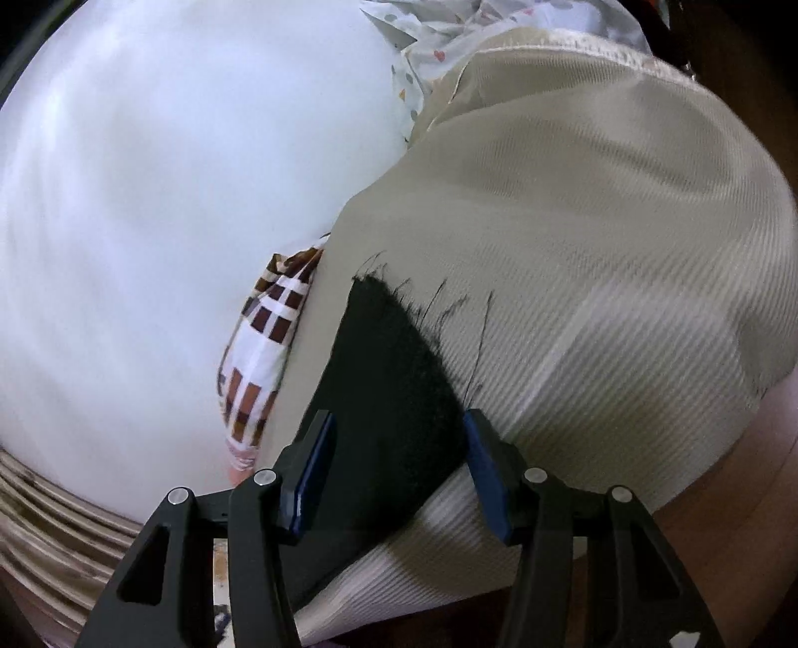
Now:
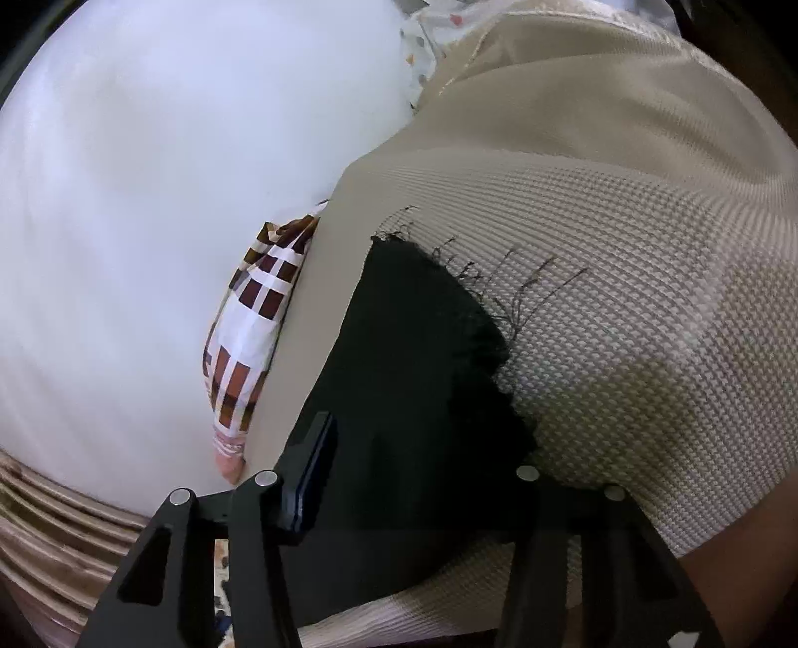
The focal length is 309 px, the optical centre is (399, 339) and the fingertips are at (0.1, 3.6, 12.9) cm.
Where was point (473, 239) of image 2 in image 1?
[422, 280]
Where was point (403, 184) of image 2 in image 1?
[381, 230]
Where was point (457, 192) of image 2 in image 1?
[418, 239]
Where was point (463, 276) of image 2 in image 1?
[412, 312]
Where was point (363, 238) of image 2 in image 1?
[349, 277]
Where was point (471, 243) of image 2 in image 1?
[421, 284]
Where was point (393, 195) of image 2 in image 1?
[373, 240]
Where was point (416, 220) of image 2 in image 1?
[386, 264]
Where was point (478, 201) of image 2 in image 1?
[432, 247]
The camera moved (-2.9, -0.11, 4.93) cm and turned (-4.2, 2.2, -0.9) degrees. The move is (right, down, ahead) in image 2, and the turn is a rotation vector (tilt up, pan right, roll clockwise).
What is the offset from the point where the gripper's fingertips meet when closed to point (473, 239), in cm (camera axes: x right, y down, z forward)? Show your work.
Match in image 1: (422, 280)
Lens distortion: small
Corrected for the turn = (422, 280) rotated by (4.2, -2.2, 0.9) degrees = (411, 257)
Parallax in x = 411 − 473 = -62 px
Pixels from centre = 411 − 399 = 12 px
Depth = (focal length × move right − pixels from centre × move ahead) ÷ parallax = (309 × (-2.9) − 12 × 4.93) ÷ (-62) = (-896.1 − 59.16) ÷ (-62) = -955.26 ÷ (-62) = 15.4 cm
Right of the camera ≈ 3.9 cm
Down from the camera ≈ -5.3 cm
From the fingertips = (right, down, depth) − fingertips = (3.9, -5.3, 15.4) − (0.1, 3.6, 12.9) = (3.8, -8.9, 2.5) cm
Between the fingers? no
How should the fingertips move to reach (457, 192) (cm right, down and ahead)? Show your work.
Match in image 1: (418, 239)
Lens distortion: too large to triangulate
Depth by eye ≈ 17.3 cm
Right of the camera ≈ 3.6 cm
Down from the camera ≈ -9.0 cm
From the fingertips = (right, down, depth) − fingertips = (3.6, -9.0, 17.3) − (0.1, 3.6, 12.9) = (3.5, -12.6, 4.4) cm
Between the fingers? no
